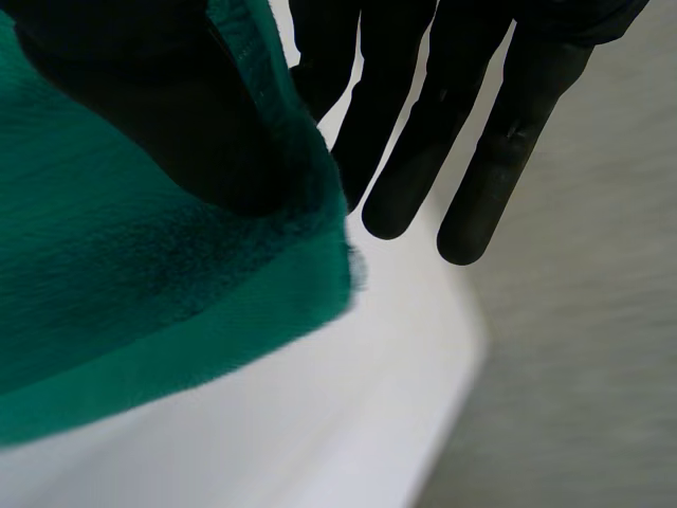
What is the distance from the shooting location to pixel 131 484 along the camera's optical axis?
23.4 cm

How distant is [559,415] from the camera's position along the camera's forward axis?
66.7 centimetres

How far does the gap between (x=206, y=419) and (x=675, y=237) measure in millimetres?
571

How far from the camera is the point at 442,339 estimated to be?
586 mm

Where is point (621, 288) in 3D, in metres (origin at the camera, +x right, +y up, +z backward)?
(0.389, -0.051, -0.560)

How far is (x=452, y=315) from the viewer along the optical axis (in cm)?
63.1

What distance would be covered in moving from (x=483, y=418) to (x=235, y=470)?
591mm

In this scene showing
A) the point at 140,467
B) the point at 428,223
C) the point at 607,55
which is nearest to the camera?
the point at 140,467

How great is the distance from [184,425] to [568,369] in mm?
588

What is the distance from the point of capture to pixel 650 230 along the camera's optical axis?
1.709 ft

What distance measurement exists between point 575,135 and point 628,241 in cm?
15.4

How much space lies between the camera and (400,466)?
1.426 ft

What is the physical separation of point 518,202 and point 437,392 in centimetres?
29.1

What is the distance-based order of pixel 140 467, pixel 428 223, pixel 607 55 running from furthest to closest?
pixel 428 223
pixel 607 55
pixel 140 467

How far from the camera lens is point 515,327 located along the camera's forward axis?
66.0 centimetres

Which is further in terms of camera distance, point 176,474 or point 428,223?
point 428,223

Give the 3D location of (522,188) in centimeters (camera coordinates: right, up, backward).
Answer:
(26.5, 8.7, -58.8)

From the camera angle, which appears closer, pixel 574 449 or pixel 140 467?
pixel 140 467

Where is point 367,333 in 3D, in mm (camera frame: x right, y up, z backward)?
(35, -90, -449)

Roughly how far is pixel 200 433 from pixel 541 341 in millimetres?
551

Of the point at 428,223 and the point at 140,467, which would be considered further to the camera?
the point at 428,223

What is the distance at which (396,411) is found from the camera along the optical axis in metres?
0.453

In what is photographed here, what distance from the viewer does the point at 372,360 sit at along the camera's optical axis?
17.45 inches
